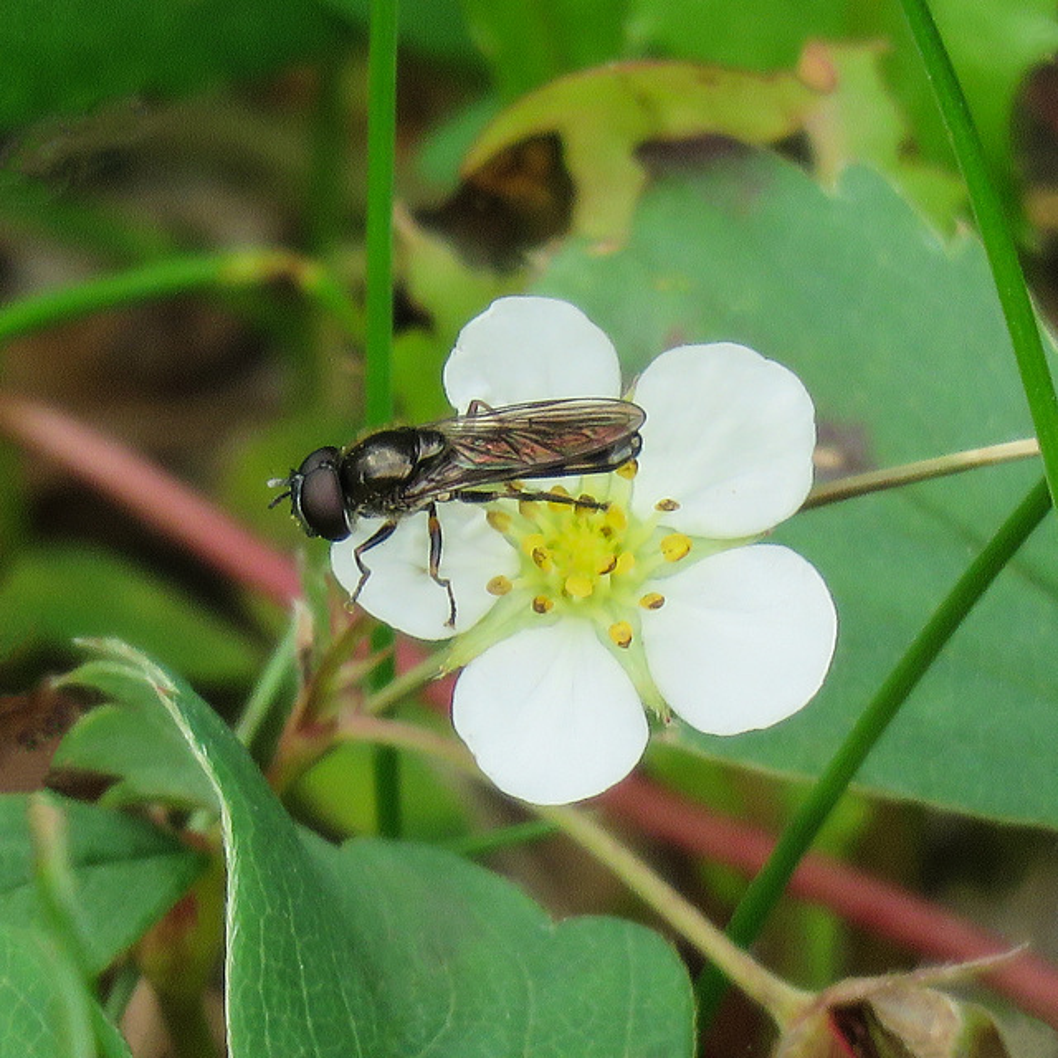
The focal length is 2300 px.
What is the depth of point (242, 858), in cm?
4.5
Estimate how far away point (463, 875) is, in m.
0.05
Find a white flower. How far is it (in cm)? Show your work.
Position in the image: (620, 561)
Endpoints: (511, 794), (719, 343)
Apparent size = sqrt((719 - 511)**2 + (794 - 343)**2) = 497 px
Real size ~ 1.1 cm
Depth = focal length * real size / apparent size = 2300 * 1.1 / 497 = 5.1 cm
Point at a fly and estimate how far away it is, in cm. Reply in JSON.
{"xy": [457, 468], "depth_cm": 5.3}
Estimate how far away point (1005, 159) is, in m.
0.07
